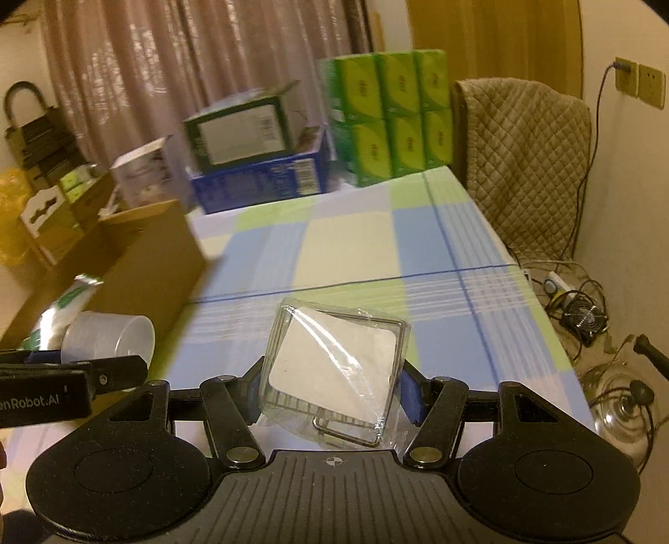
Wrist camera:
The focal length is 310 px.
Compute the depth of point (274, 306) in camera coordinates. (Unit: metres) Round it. roughly 0.40 metres
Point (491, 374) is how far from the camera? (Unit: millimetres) roughly 273 millimetres
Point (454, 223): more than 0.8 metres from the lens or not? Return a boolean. false
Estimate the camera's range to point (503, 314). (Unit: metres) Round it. roughly 0.32 metres
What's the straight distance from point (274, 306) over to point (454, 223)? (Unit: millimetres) roughly 305 millimetres
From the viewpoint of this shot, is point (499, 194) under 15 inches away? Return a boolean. false
